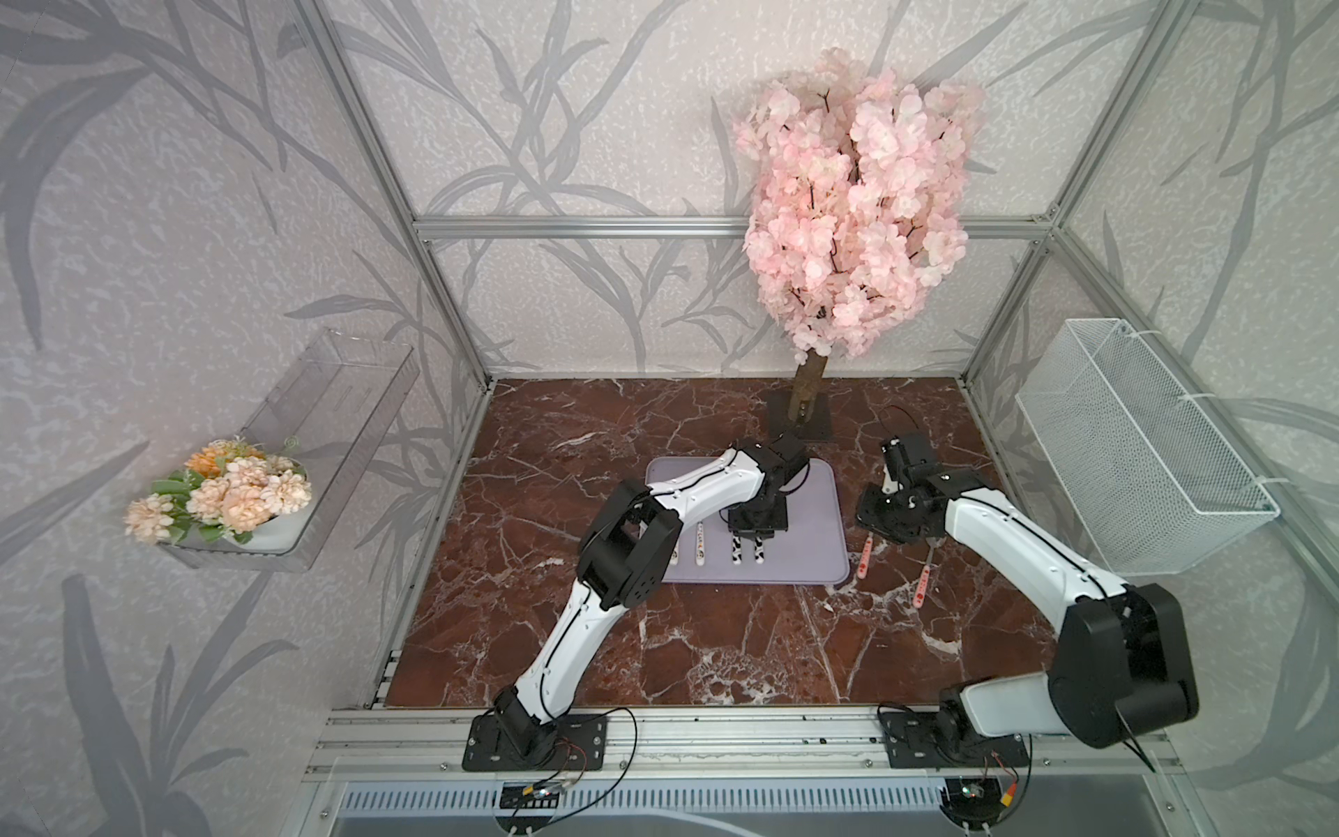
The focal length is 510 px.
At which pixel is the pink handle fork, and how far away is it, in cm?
(862, 573), 91.0 cm
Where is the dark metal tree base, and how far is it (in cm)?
(782, 427), 113.1 cm
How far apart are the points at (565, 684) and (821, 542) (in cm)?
51.0
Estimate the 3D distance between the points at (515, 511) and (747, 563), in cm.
46.4
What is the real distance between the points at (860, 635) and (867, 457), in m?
0.37
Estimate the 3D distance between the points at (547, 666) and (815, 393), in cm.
70.9
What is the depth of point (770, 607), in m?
0.88
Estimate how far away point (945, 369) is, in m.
1.28
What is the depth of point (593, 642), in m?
0.62
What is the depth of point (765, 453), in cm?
74.2
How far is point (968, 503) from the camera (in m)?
0.59
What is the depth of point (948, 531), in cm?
61.4
